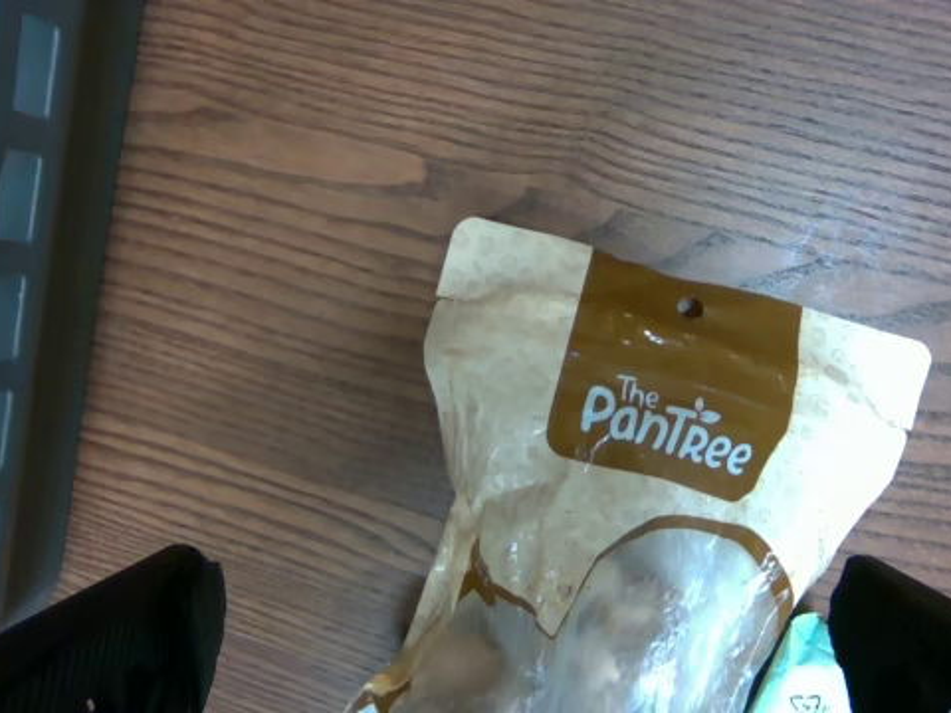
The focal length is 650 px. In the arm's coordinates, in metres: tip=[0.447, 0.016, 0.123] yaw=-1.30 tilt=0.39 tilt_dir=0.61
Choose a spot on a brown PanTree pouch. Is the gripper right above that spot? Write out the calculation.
Brown PanTree pouch: pixel (678, 414)
Going straight down, the gripper lands at: (558, 451)
Gap right in the image ≈ 0.034 m
Gap up in the image ≈ 0.009 m
Image right, in the arm's axes = (cos(yaw), sin(yaw)) = (cos(-1.30), sin(-1.30)) = (0.267, -0.964)
Image up, in the arm's axes = (-sin(yaw), cos(yaw)) = (0.964, 0.267)
Move = gap right × image right + gap up × image up = 0.034 × (0.267, -0.964) + 0.009 × (0.964, 0.267) = (0.018, -0.030) m
New position = tip + move = (0.447, 0.016) + (0.018, -0.030) = (0.465, -0.014) m
Distance to move = √(0.018² + (-0.030)²) = 0.035 m
Lined up (within 0.02 m)? 0.035 ≥ 0.02, so no
